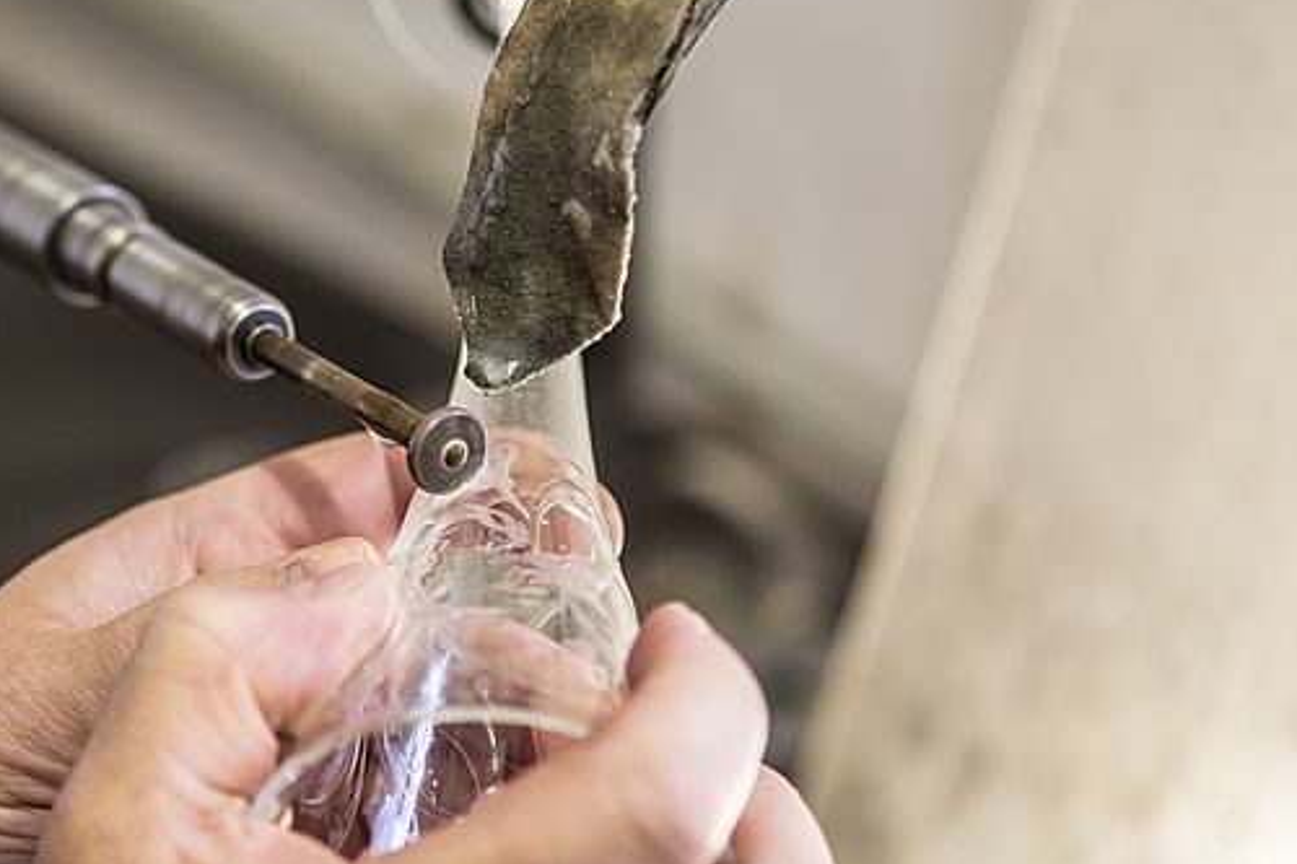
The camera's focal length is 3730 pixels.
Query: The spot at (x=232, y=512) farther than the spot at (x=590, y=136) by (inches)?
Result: 3.2 inches
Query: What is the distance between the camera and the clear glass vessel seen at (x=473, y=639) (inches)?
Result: 21.9 inches
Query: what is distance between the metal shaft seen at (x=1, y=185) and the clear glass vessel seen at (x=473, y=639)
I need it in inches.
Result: 5.3 inches
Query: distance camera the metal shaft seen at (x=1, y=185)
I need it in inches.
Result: 25.0 inches
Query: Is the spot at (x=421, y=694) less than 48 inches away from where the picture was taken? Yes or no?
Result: Yes
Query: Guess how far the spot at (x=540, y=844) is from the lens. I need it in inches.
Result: 19.4 inches
